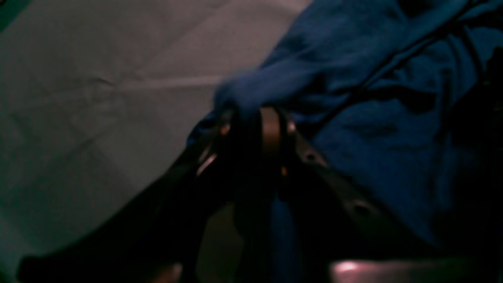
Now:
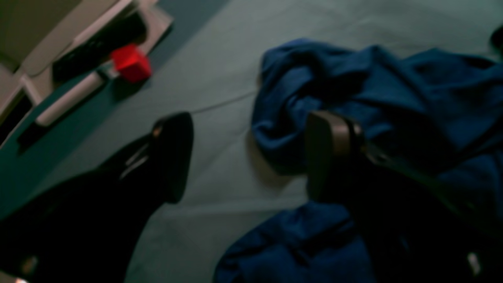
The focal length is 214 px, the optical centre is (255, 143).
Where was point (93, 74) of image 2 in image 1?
out of view
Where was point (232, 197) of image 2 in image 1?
[208, 71]
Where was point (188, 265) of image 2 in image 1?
[154, 138]
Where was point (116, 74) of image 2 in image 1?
out of view
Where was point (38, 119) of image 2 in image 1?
out of view
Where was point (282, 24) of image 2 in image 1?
out of view
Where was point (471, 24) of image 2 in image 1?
out of view
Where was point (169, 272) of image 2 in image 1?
[130, 145]
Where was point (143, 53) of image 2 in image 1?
out of view
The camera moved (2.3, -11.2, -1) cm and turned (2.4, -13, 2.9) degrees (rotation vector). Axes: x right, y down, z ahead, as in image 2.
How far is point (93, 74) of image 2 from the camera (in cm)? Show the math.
Match in image 1: out of view, so can't triangulate
Estimated depth ≈ 28.6 cm
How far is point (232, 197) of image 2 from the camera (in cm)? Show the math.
Match in image 1: (208, 71)
Lens distortion: small
Without the rotation = (208, 71) rotated by (-2.4, 13, -2.9) degrees = (254, 84)
Disparity in y = 84 - 197 = -113 px
Pixels from centre = 84 - 143 = -59 px
Depth = (focal length · move down - pixels from centre · move ahead) / disparity = (214 · (-11.2) - (-59) · (-1)) / (-113) = (-2396.8 - 59) / (-113) = -2455.8 / (-113) = 21.7 cm
